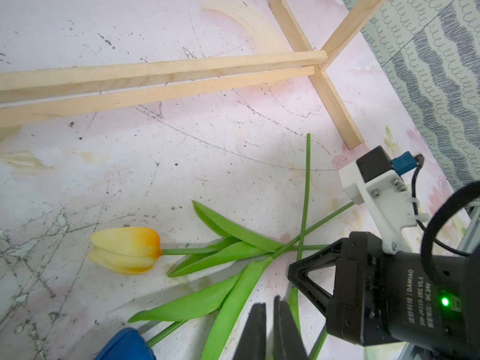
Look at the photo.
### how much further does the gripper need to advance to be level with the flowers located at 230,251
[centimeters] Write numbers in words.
ten centimetres

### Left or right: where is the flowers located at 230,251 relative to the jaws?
left

